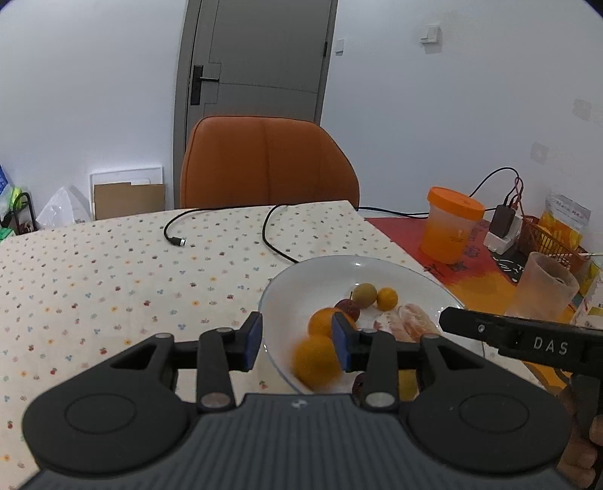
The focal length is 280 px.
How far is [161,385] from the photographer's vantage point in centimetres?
6.1

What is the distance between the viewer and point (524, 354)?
9.9cm

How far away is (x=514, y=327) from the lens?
0.11 metres

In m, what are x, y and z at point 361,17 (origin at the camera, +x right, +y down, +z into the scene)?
(0.340, -1.282, 1.103)

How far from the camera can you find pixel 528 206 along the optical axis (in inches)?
23.98

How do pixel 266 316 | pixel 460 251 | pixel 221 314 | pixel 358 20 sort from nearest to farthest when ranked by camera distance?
pixel 266 316
pixel 221 314
pixel 460 251
pixel 358 20

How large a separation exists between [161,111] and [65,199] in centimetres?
72.7

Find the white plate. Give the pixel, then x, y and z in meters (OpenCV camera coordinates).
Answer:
(313, 275), at (0.015, 0.025, 0.288)

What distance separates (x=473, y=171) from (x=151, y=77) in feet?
5.24

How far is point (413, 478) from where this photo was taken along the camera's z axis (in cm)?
3.4

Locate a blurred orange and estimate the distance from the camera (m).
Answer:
(316,363), 0.187 m

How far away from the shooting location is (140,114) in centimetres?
124.1

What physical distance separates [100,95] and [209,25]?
28.35 inches

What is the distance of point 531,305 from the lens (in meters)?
0.25

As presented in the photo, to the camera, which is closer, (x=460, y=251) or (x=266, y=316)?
(x=266, y=316)

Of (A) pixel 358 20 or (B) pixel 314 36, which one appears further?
(B) pixel 314 36

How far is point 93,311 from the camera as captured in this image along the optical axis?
0.23 m

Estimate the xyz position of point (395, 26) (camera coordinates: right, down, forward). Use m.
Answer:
(0.441, -1.030, 0.919)

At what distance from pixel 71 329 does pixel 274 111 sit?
1.62 meters
